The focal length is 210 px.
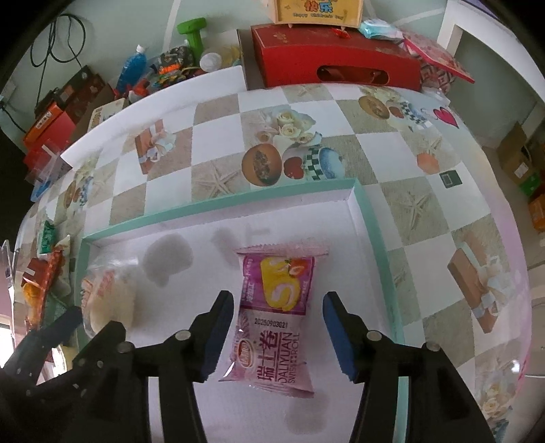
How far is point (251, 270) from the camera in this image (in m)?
0.131

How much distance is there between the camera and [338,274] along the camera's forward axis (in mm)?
158

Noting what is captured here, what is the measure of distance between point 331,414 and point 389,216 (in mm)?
180

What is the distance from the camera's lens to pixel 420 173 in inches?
6.97

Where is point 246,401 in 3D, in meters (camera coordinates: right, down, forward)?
(-0.024, 0.129, 0.130)

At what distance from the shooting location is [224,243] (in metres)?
0.174

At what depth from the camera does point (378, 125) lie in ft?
0.665

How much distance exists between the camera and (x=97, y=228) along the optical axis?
7.72 inches

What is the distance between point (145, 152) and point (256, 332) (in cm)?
25.5

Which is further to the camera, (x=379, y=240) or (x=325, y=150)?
(x=325, y=150)

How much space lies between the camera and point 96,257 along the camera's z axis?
0.179 metres

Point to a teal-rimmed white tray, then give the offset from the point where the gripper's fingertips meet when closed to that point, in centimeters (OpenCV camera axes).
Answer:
[374,238], offset (7.2, -3.8, 1.5)

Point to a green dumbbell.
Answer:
(192, 34)

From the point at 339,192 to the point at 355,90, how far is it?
19.4cm

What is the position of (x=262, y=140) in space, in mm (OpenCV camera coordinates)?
(-15, -108, 207)

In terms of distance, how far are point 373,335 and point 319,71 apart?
0.391m

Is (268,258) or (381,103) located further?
(381,103)

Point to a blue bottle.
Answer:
[131,68]

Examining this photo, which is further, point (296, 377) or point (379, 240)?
point (379, 240)

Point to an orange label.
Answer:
[109,293]

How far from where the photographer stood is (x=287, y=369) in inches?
4.24

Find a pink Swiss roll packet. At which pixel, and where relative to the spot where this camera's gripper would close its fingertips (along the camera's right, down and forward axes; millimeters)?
[275, 313], offset (-1, 6, -12)
